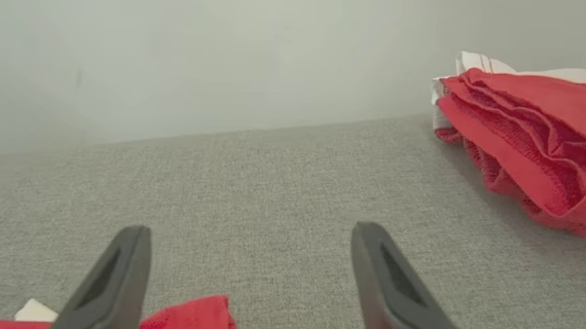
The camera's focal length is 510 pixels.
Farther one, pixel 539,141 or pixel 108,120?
pixel 108,120
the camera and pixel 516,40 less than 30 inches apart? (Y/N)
Y
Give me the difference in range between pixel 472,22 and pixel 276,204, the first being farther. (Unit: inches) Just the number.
9.6
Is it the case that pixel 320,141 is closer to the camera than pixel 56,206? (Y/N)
N
